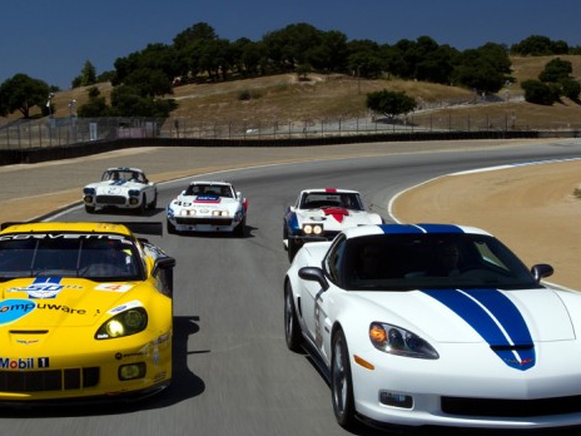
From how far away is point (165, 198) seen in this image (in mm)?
32028

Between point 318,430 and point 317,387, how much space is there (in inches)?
46.9

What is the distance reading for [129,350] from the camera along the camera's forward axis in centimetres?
626

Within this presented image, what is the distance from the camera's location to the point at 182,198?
20.9m

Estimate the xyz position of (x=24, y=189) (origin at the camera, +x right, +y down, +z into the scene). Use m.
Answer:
(-9.86, -1.05, 34.14)

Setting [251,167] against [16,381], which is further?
[251,167]

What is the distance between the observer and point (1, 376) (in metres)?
5.98

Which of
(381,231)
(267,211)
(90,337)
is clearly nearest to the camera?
(90,337)

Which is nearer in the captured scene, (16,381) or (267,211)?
(16,381)

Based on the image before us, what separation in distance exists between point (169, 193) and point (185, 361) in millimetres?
26186

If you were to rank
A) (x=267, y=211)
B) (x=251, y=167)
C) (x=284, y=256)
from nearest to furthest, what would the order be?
(x=284, y=256) < (x=267, y=211) < (x=251, y=167)

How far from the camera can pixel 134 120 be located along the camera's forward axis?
216ft

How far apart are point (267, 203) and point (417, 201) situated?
560 cm

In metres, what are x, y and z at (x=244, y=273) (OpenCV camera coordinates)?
(-0.72, 0.88, 14.56)

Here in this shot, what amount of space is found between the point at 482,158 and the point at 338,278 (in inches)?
2007

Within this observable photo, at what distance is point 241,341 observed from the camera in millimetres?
9049

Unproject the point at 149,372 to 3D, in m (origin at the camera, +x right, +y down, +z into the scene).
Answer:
(-0.98, 1.07, 6.39)

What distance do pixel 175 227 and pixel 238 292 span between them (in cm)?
823

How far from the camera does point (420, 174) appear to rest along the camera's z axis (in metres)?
44.9

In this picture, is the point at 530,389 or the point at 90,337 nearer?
the point at 530,389

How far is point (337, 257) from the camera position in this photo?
293 inches

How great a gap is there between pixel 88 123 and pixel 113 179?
1363 inches

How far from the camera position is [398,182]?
133ft
